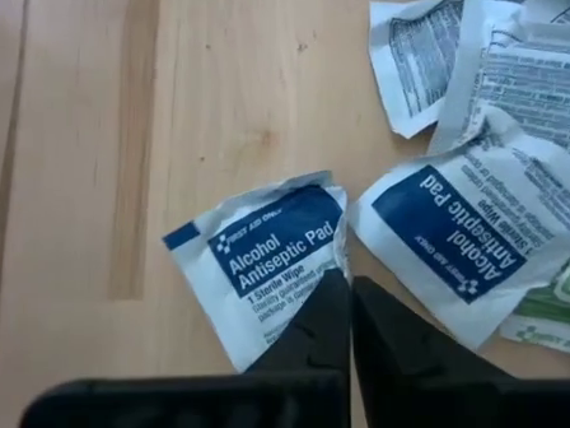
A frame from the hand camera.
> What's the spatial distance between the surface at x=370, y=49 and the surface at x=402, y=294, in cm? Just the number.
7.0
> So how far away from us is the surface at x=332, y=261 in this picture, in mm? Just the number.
109
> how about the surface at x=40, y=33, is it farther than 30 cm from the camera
no
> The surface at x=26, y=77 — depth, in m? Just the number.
0.136
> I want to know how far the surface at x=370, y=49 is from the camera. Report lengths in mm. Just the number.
118
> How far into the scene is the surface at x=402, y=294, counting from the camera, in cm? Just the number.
10.7
